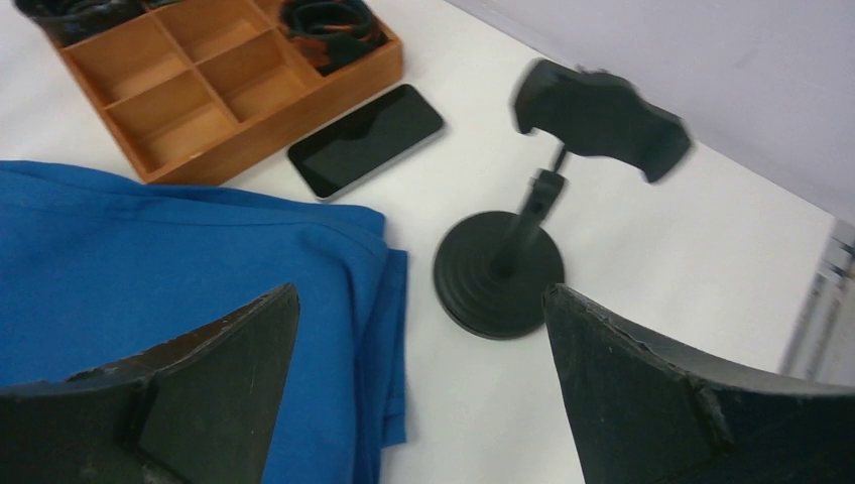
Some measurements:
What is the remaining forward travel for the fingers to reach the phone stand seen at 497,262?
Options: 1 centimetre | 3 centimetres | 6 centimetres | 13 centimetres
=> 13 centimetres
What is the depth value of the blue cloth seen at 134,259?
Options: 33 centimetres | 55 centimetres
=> 33 centimetres
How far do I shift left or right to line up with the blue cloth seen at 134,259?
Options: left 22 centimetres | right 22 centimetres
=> left 22 centimetres
